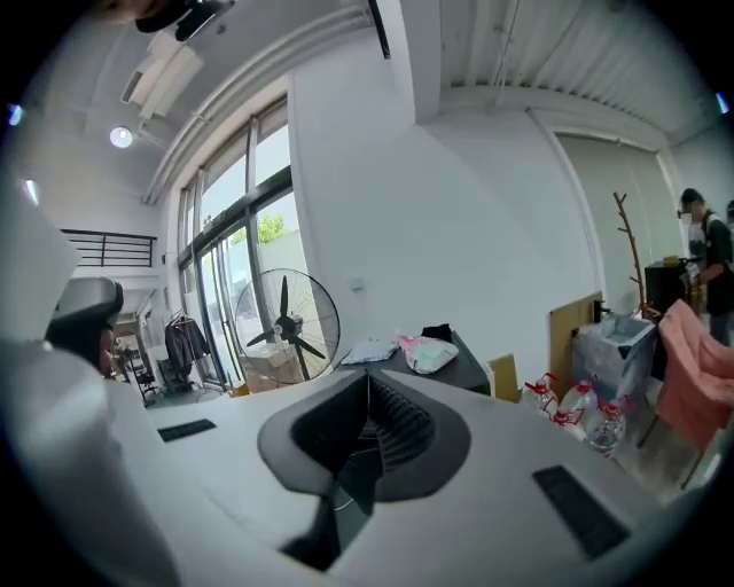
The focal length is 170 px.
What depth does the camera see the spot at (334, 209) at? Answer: 173 cm.
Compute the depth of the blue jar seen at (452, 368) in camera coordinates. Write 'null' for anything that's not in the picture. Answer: null
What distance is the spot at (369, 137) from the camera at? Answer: 156 cm.
